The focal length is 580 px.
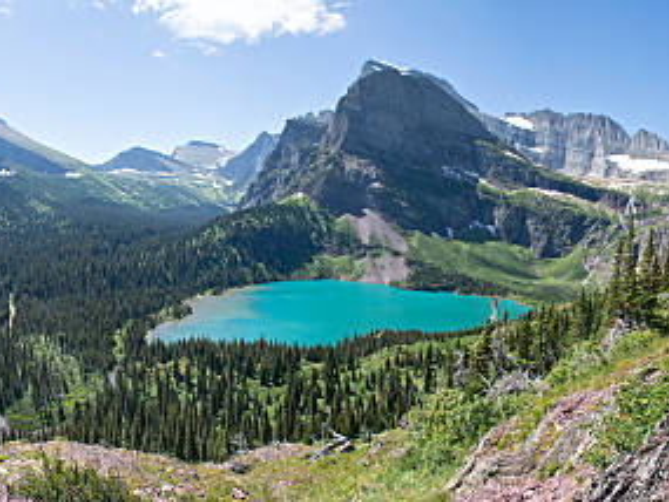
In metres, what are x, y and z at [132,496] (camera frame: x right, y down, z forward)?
(-9.69, 12.23, 30.72)

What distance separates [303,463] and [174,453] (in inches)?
1431

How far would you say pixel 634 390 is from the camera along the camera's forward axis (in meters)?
15.6

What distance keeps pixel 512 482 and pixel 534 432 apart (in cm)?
333

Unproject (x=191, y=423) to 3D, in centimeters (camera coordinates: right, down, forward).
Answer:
(-1888, 2384, 8383)

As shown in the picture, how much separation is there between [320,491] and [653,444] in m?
27.5

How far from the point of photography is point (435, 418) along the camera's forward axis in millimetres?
30476

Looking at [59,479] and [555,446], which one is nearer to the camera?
[555,446]

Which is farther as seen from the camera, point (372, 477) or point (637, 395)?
point (372, 477)

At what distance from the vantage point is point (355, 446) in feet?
166

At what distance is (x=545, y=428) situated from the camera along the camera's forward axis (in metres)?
18.2

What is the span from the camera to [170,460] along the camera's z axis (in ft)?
142

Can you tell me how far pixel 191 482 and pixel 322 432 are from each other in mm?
41977

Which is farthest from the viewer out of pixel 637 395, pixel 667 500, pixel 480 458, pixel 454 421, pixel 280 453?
pixel 280 453

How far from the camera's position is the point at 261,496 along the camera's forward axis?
122 feet

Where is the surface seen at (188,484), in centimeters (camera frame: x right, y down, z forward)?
(-818, 1375, 3574)

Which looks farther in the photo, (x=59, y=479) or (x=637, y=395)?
(x=59, y=479)

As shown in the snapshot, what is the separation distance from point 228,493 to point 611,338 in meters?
24.5

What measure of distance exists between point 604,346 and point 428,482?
14.0 meters

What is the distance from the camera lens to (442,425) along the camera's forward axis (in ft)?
93.8

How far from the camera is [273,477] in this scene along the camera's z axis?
4300 centimetres

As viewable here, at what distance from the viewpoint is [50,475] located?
28.6m

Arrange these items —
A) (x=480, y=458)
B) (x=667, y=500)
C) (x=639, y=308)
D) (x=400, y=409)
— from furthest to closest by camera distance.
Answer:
(x=400, y=409) > (x=639, y=308) > (x=480, y=458) > (x=667, y=500)
